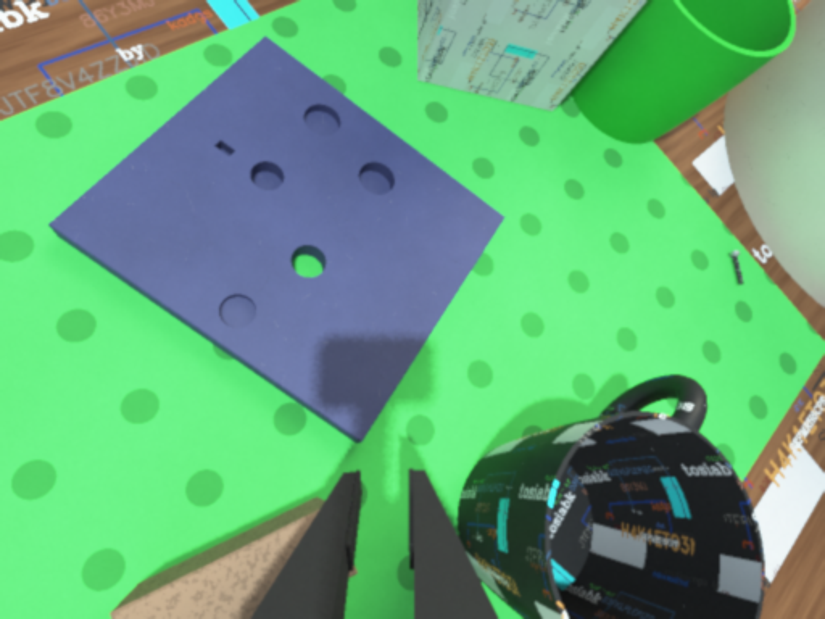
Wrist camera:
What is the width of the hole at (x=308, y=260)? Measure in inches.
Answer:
0.6 inches
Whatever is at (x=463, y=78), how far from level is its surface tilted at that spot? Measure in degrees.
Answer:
90°
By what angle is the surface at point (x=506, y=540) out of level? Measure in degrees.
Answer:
87°
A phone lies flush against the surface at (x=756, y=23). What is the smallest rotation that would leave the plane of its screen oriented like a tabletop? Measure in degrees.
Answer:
89°
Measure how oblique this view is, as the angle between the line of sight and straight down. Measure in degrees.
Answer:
24°
